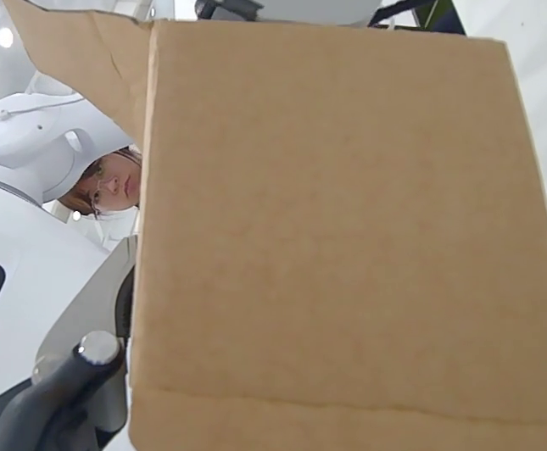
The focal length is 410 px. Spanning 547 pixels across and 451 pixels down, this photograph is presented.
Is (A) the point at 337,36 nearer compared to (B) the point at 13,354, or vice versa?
(A) the point at 337,36

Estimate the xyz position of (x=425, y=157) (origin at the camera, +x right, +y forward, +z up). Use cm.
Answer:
(2.8, 8.5, 1.3)

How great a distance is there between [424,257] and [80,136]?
50.4 cm

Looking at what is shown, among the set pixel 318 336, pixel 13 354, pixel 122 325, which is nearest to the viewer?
pixel 318 336

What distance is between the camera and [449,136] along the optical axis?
0.088m

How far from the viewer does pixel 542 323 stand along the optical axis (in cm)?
7.3

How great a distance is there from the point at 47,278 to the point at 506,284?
0.365 metres

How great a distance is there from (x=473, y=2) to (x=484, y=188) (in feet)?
1.609

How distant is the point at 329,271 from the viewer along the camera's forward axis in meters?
0.070

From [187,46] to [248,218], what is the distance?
0.042 metres

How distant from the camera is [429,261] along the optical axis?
7.5 cm

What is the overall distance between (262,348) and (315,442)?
14 millimetres

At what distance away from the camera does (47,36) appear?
106 mm

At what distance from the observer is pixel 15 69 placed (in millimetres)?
4844

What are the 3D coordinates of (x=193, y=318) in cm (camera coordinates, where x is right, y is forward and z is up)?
(-1.2, 6.2, -1.4)

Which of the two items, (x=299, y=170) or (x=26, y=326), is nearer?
(x=299, y=170)

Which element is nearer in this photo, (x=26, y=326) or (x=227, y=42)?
(x=227, y=42)

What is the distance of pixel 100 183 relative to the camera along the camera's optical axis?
0.815 m

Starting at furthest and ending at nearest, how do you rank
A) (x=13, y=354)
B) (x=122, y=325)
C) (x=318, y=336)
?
(x=13, y=354) > (x=122, y=325) > (x=318, y=336)

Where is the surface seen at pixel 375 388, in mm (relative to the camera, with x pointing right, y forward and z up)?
(14, 62, -23)

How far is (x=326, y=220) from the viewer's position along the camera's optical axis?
7.4cm

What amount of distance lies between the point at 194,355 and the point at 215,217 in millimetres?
24

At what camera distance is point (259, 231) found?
7.0 centimetres
